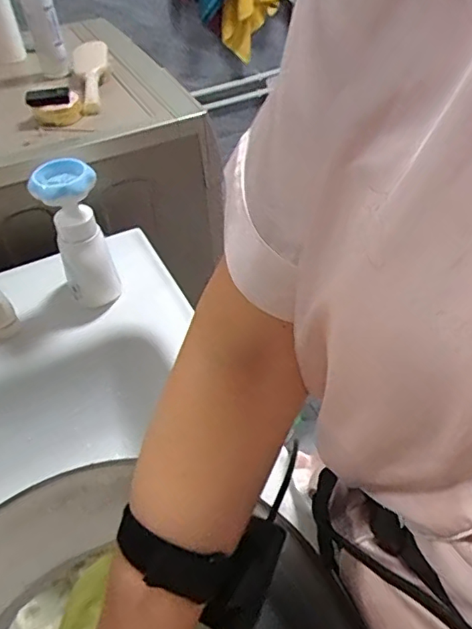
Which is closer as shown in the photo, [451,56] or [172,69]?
[451,56]

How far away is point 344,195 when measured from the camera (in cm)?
22.5

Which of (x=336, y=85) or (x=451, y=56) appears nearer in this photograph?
(x=451, y=56)

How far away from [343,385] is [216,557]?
147mm

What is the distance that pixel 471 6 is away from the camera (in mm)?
170

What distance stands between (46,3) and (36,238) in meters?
0.37

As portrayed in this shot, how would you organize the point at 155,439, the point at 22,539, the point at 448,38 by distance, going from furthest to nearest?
the point at 22,539 > the point at 155,439 > the point at 448,38

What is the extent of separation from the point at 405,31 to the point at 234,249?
0.453 feet

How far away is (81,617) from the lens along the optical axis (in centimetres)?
46.4

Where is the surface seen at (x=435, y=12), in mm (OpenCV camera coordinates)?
(69, -105, 175)

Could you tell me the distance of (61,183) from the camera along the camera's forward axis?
583 millimetres

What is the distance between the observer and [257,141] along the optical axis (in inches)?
10.83

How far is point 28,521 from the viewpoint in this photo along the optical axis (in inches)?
19.16

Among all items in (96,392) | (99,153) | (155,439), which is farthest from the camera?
(99,153)

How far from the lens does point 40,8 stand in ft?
2.72

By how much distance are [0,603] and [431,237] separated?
513mm

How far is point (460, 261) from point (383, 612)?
272 mm

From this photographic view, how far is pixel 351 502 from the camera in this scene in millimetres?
379

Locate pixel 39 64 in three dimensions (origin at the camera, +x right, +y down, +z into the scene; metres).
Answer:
(-0.330, -0.421, 0.865)

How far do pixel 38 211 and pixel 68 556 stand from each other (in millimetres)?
469

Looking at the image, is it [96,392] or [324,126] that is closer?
[324,126]

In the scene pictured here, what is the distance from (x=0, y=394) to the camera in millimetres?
636

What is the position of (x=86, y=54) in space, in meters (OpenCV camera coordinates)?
(-0.250, -0.436, 0.859)
